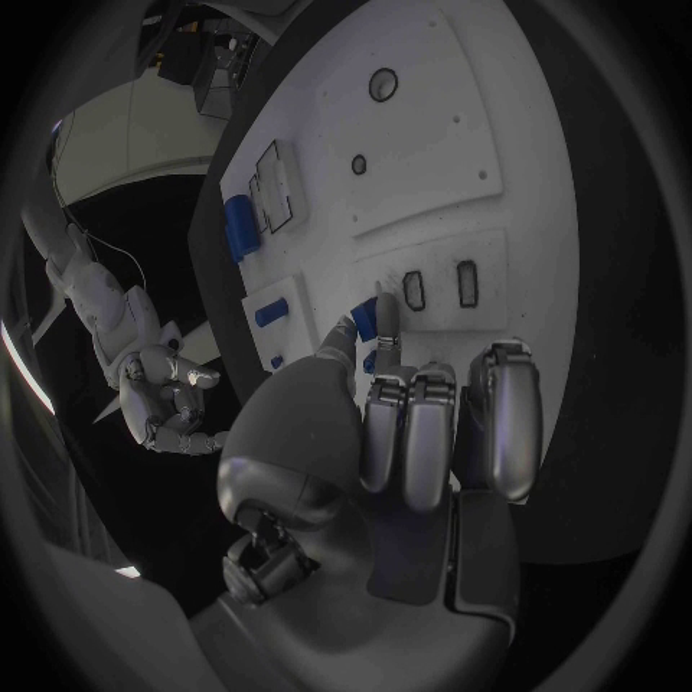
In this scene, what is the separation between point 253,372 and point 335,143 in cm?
37.5

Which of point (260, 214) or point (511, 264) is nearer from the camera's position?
point (511, 264)

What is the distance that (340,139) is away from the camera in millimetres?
115

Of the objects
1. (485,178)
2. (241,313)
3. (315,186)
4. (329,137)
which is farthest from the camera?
(241,313)

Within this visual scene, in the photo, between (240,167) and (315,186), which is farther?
(240,167)

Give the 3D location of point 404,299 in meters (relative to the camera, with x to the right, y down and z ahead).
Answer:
(0.040, -0.028, 0.137)

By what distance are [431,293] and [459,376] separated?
0.059 meters

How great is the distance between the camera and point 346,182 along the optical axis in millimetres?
128

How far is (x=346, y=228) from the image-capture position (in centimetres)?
14.2

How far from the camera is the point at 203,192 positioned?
0.976 feet

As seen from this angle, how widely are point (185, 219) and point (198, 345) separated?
631 millimetres

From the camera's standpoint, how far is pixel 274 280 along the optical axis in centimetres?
22.9

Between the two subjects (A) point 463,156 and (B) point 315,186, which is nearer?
(A) point 463,156

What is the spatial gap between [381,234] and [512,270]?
0.094 meters

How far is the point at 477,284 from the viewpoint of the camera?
10.4 cm

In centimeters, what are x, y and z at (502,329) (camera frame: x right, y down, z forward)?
(10.4, -1.0, 10.9)

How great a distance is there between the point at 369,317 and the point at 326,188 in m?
0.101

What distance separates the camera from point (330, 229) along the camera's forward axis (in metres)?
0.159

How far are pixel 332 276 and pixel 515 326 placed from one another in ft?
0.502

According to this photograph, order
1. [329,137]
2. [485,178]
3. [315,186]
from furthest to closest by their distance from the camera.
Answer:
[315,186] > [329,137] > [485,178]

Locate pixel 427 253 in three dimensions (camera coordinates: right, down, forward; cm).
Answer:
(5.1, -4.9, 11.5)

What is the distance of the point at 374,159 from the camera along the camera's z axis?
11.0 centimetres

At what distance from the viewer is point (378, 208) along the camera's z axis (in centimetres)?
12.3
